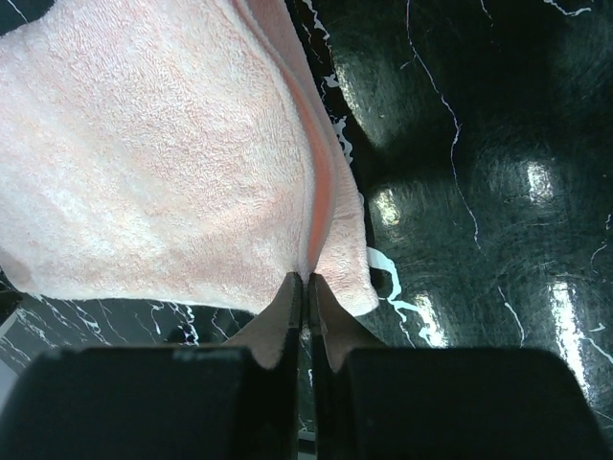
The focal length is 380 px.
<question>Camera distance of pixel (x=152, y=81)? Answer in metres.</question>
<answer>0.175 metres.</answer>
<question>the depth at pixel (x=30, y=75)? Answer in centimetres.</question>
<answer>19.8 centimetres.</answer>
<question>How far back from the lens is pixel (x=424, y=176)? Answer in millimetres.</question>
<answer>155 millimetres.</answer>
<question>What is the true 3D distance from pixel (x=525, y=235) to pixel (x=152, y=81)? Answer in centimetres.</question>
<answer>17.8 centimetres.</answer>
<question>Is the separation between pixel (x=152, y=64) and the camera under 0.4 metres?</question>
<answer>Yep.</answer>
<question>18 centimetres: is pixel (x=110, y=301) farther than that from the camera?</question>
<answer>Yep.</answer>
